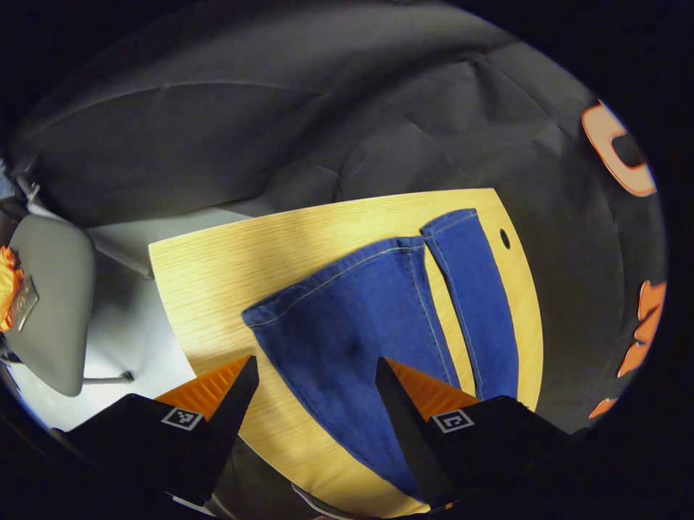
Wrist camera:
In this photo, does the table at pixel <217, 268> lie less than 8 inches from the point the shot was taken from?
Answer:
yes
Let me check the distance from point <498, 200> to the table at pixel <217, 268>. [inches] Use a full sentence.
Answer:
Point <498, 200> and the table at pixel <217, 268> sit about 29.4 inches from each other.
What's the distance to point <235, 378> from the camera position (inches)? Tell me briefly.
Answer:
The distance between the lens and point <235, 378> is 3.9 inches.
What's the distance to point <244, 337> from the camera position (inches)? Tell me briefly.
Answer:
Measured from the camera, point <244, 337> is 5.6 inches away.
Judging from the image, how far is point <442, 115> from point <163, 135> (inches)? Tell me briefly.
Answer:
Going straight from point <442, 115> to point <163, 135> covers 29.1 inches.
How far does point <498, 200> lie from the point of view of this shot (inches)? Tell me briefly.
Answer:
Point <498, 200> has a depth from the camera of 23.0 inches.
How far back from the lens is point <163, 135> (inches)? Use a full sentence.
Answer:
The distance from the camera to point <163, 135> comes out to 12.8 inches.
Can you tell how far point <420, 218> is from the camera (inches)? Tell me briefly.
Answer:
Along the camera's viewing axis, point <420, 218> is 11.8 inches out.
